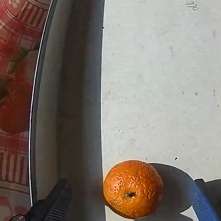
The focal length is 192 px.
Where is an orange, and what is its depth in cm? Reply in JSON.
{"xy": [132, 189], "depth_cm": 10.2}
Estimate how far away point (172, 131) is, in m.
0.134
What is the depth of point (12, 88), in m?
0.140
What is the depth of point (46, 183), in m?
0.117
